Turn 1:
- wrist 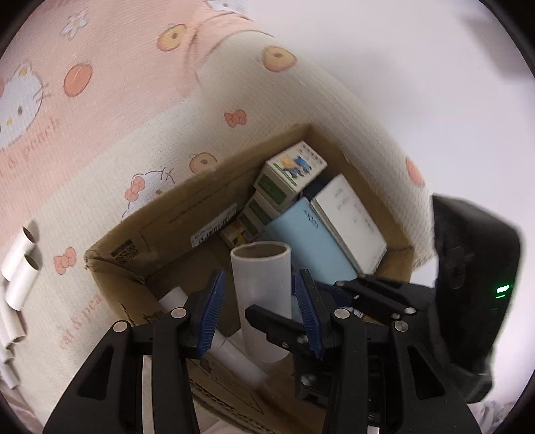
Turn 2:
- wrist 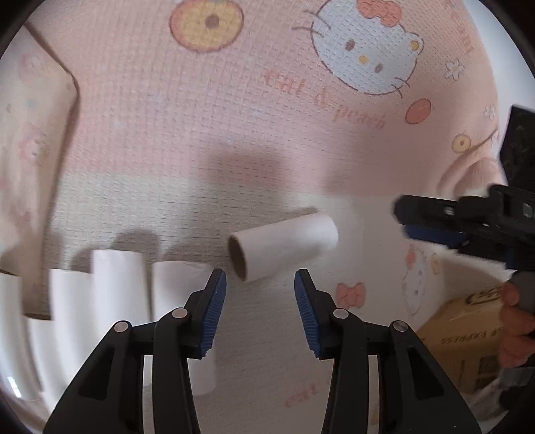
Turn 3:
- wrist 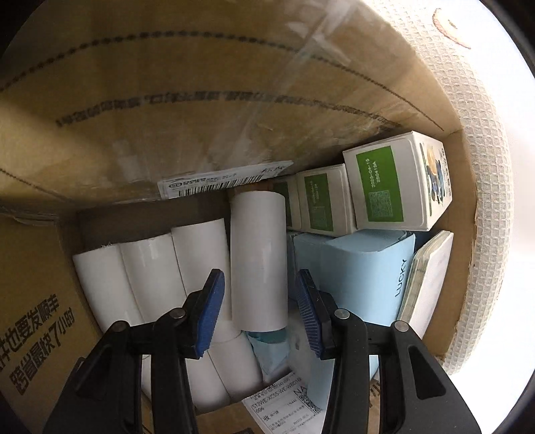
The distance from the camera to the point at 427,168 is 3.2 inches.
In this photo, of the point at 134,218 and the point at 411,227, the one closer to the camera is the point at 411,227.
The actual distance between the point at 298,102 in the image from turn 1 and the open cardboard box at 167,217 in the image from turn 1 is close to 9.8 inches.
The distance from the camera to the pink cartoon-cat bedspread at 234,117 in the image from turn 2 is 7.4 inches.
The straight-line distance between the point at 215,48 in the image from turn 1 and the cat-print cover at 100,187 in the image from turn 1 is 12.6 inches.
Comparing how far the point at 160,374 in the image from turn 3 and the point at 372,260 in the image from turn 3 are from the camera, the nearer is the point at 160,374 in the image from turn 3.
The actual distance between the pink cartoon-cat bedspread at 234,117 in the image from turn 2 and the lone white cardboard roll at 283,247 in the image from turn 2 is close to 5.4 inches.
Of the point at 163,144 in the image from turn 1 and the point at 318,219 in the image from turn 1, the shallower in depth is the point at 318,219 in the image from turn 1.
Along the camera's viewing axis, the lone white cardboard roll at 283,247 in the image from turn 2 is 6.5 inches out.
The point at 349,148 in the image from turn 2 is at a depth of 9.9 inches.
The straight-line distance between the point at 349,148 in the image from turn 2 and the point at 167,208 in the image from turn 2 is 9.3 inches.
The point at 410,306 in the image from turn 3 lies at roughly 4.2 inches from the camera.
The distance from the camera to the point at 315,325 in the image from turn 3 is 2.9 inches.
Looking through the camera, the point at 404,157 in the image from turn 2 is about 11.3 inches away.
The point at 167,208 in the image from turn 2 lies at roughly 7.1 inches from the camera.
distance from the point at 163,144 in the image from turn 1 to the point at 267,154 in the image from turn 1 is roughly 9.8 inches
